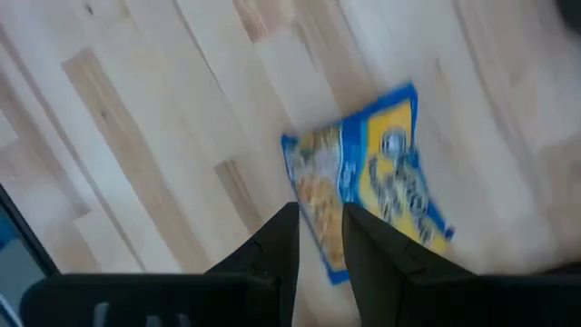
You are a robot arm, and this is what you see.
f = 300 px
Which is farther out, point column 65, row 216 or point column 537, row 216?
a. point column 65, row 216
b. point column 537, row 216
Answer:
a. point column 65, row 216
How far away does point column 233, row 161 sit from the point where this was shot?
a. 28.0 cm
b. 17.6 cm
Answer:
a. 28.0 cm
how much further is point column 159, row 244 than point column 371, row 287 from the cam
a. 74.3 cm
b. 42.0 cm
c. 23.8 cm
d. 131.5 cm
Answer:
c. 23.8 cm
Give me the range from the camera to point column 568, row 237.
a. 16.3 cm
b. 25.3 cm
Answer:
b. 25.3 cm
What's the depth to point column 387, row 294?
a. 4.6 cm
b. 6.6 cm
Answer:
b. 6.6 cm
